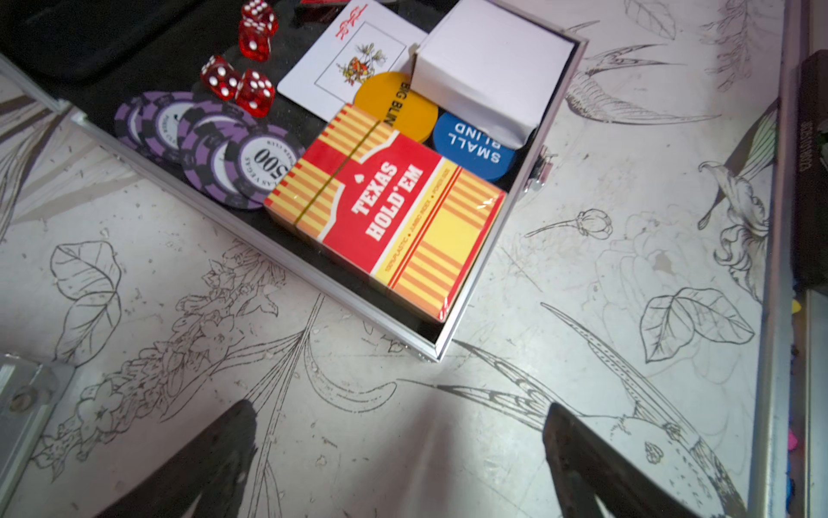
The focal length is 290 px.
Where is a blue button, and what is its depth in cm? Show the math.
Position in the image: (470, 143)
Endpoints: (434, 128), (508, 170)
Size in the image = √((508 - 434)² + (170 - 128)²) = 85 px
Real size ≈ 4.5 cm
Depth = focal length · real size / size in the image = 290 · 4.5 / 85 = 15.4 cm
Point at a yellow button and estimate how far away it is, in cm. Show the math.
Position in the image: (390, 107)
Endpoints: (365, 81), (436, 122)
Size in the image = √((436 - 365)² + (122 - 81)²) = 82 px
Real size ≈ 4.7 cm
Depth = focal length · real size / size in the image = 290 · 4.7 / 82 = 16.6 cm
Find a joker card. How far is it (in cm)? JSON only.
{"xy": [349, 54], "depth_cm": 17.6}
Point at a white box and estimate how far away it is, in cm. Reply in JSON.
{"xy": [488, 62], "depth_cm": 15.5}
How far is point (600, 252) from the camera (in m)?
0.166
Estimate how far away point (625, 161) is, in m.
0.188
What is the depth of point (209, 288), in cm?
14.6
